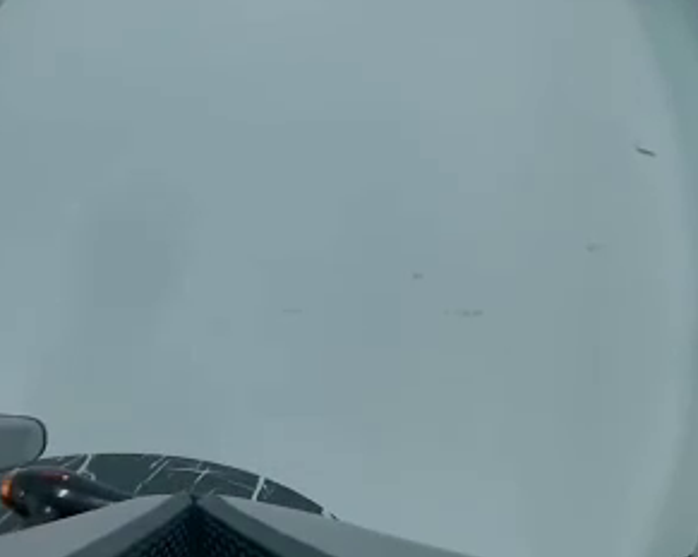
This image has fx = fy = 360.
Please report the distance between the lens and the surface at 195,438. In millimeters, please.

approximately 641 millimeters

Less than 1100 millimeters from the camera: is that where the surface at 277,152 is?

yes

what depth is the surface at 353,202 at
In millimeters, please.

approximately 759 millimeters

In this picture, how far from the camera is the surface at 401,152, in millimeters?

approximately 790 millimeters

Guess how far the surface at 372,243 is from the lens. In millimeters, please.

approximately 760 millimeters

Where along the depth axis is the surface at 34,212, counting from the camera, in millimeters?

approximately 602 millimeters

